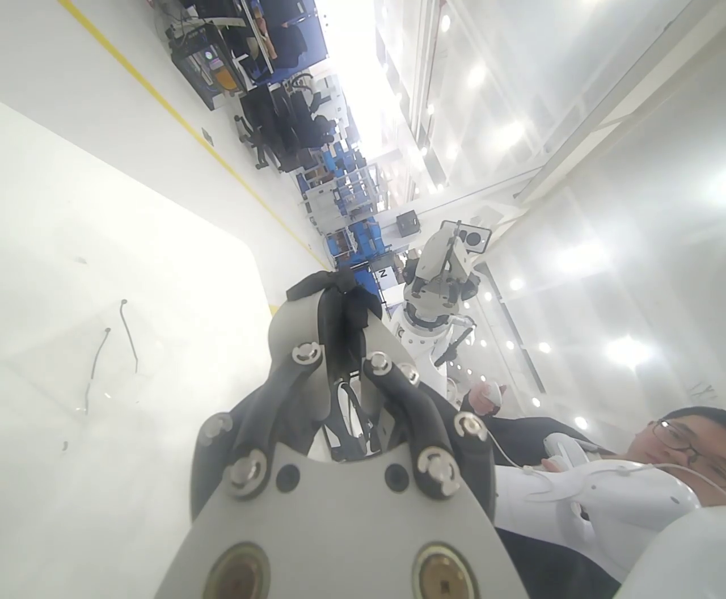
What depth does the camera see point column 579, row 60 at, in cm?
I'd say 491.0 centimetres.
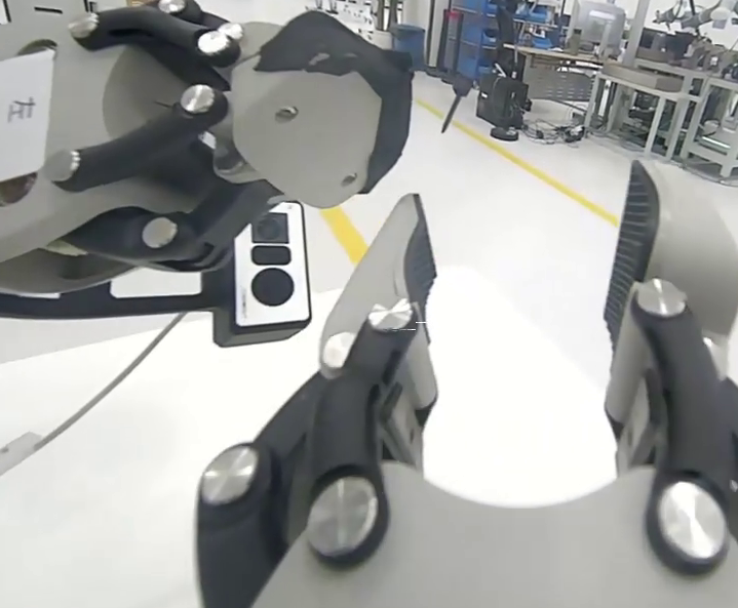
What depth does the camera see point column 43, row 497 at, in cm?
I'd say 49.3 centimetres.
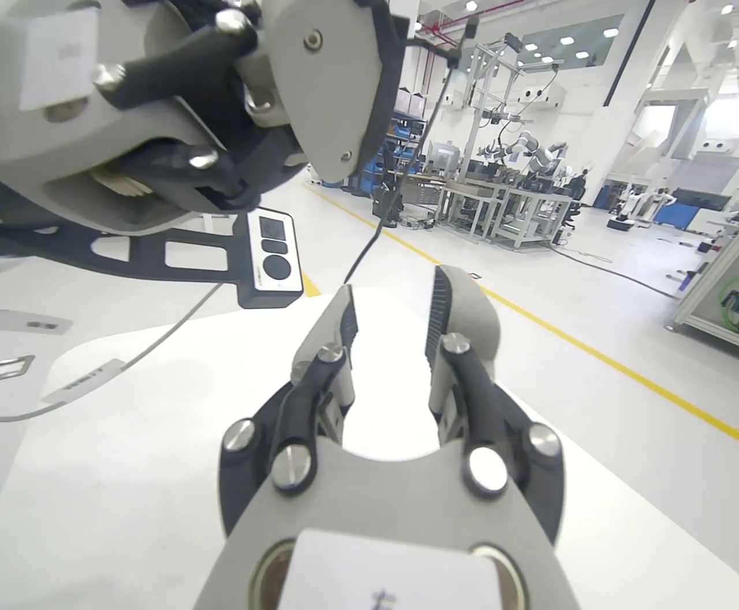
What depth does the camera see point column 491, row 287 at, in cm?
I'd say 256.7 centimetres.
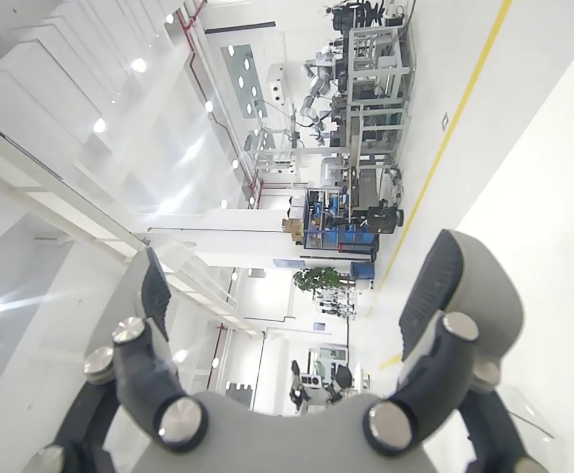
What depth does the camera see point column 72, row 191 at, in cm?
I'd say 552.4 centimetres.
